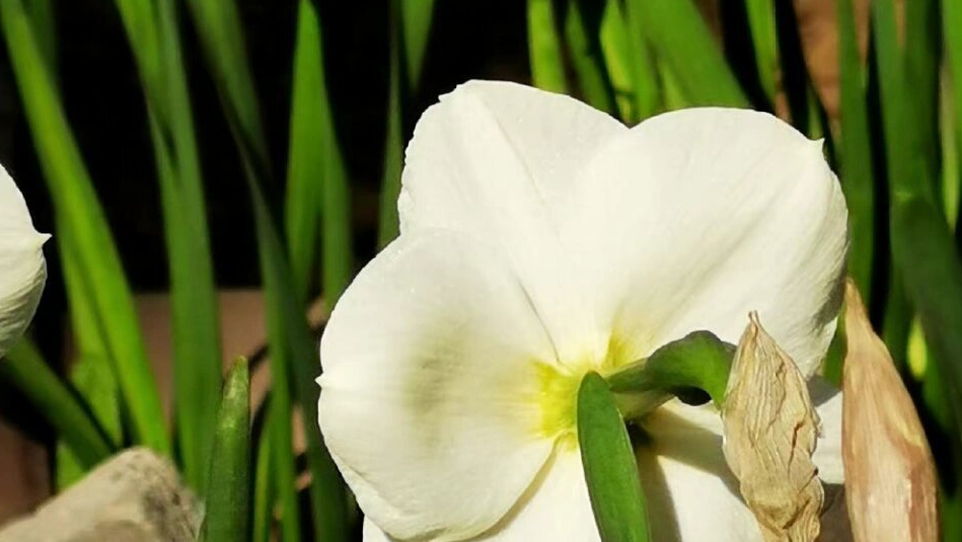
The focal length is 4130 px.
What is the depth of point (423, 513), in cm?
60.3
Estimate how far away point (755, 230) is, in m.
0.60
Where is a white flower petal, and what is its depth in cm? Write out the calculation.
Position in the image: (434, 386)
Opposite edges: (434, 232), (437, 539)
Apparent span = √((437 − 434)² + (539 − 232)²) = 307 px
True span ≈ 4.4 cm
Distance = focal length × true span / apparent span = 4130 × 4.4 / 307 = 59.2 cm
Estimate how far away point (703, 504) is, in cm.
61.6
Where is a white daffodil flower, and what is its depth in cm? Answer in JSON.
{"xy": [517, 357], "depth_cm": 60.3}
